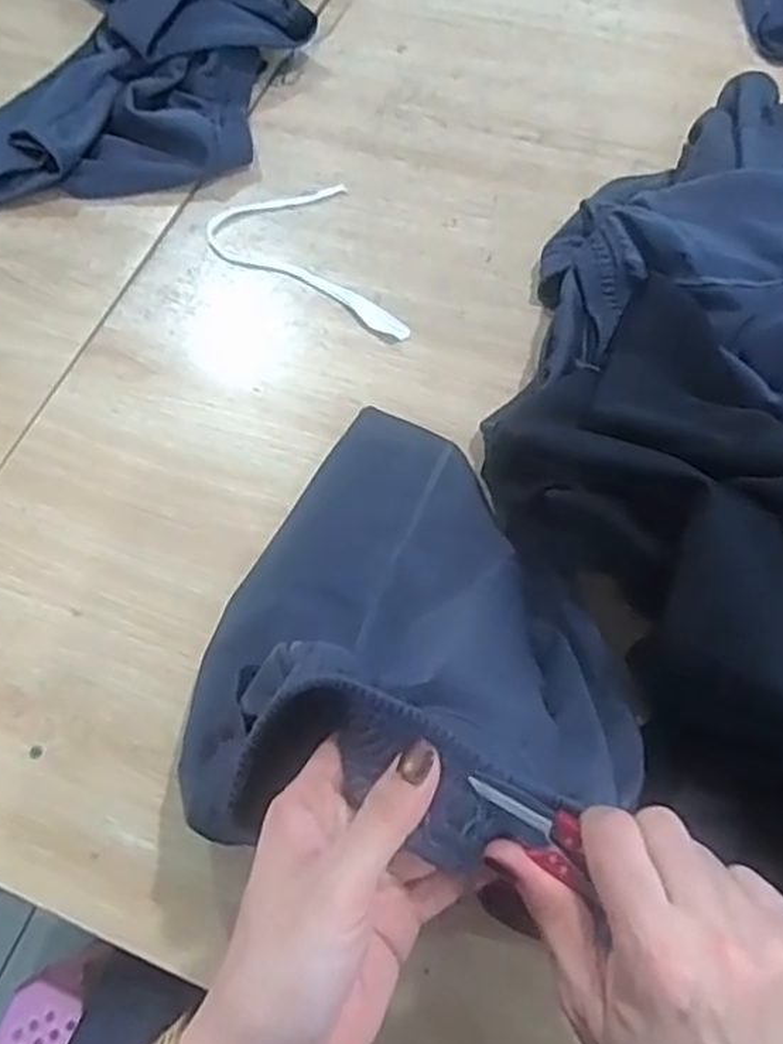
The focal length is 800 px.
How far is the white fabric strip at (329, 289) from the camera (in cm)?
71.9
